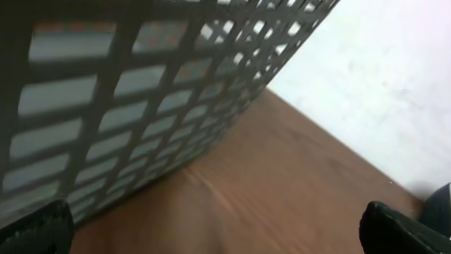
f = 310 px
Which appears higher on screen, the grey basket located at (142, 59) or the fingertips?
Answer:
the grey basket located at (142, 59)
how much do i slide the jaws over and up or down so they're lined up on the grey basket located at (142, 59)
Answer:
left by 1.1 in; up by 1.5 in
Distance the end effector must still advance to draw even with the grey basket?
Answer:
roughly 1.8 in
